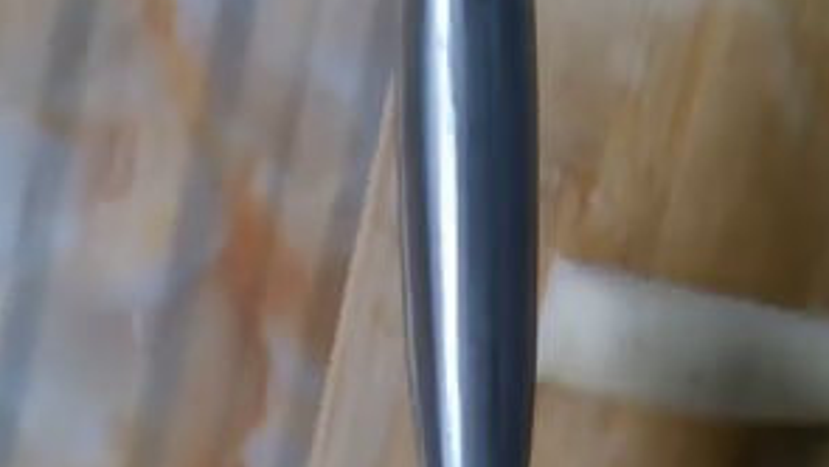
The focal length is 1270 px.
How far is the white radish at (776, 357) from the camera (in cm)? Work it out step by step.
Physical size ≈ 3.2 cm
Endpoints: (761, 423), (787, 310)
Size in pixels = sqrt((787 - 761)^2 + (423 - 310)^2) = 116 px
Depth = focal length * physical size / size in pixels = 1270 * 3.2 / 116 = 35.0 cm
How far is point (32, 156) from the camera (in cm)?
34.4
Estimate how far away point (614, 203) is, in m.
0.339
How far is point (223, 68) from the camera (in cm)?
34.3
